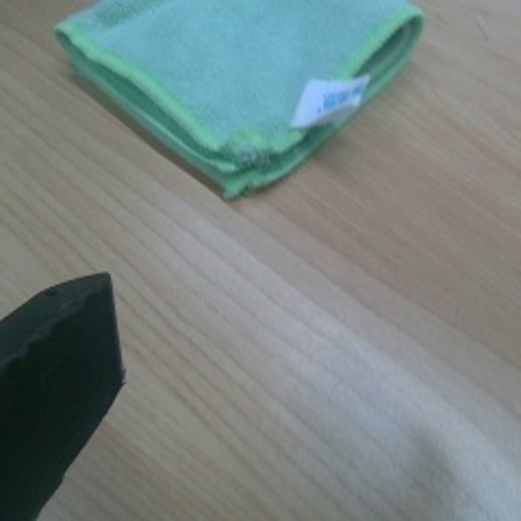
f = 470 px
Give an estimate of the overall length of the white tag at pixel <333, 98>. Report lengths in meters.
0.025 m

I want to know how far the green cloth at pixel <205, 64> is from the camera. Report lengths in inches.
8.0 in

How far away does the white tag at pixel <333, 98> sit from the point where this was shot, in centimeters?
18.9 cm

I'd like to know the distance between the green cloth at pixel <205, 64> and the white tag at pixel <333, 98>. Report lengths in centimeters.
6.0 cm

